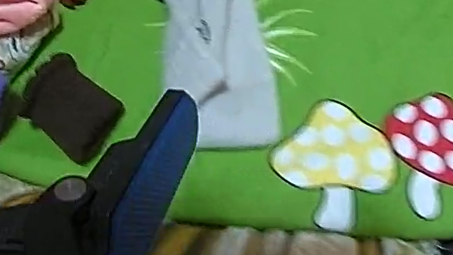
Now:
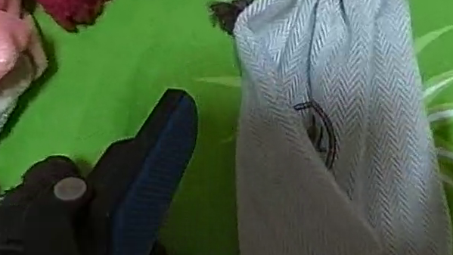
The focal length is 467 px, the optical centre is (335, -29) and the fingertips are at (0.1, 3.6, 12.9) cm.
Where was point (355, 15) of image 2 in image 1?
out of view
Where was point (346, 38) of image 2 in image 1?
out of view
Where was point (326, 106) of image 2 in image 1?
[208, 26]
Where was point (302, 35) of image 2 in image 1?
out of view
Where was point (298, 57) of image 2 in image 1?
[194, 4]
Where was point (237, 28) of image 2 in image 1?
out of view
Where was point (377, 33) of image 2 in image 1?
out of view
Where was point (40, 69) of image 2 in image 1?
[55, 24]
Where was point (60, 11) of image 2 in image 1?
out of view
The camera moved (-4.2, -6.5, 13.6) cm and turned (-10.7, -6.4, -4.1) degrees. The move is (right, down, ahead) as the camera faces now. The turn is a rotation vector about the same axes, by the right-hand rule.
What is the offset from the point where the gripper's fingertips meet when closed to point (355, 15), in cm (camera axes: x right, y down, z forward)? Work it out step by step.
In image 1: out of view, so can't triangulate
Depth ≈ 14.4 cm
Right of the camera = (x − centre x) × depth ÷ focal length = (355 − 335) × 14.4 ÷ 467 = 0.6 cm
Down from the camera = (y − centre y) × depth ÷ focal length = (15 − (-29)) × 14.4 ÷ 467 = 1.4 cm
Offset = (right, down, depth) − fingertips = (0.6, 1.4, 14.4) − (0.1, 3.6, 12.9) = (0.5, -2.2, 1.5) cm
Would closing now pinch that exact spot? no
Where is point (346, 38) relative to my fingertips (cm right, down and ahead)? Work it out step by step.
In image 1: out of view, so can't triangulate
Depth ≈ 14.1 cm
Right of the camera = (x − centre x) × depth ÷ focal length = (346 − 335) × 14.1 ÷ 467 = 0.3 cm
Down from the camera = (y − centre y) × depth ÷ focal length = (38 − (-29)) × 14.1 ÷ 467 = 2.0 cm
Offset = (right, down, depth) − fingertips = (0.3, 2.0, 14.1) − (0.1, 3.6, 12.9) = (0.2, -1.6, 1.2) cm
Would closing now pinch that exact spot? no
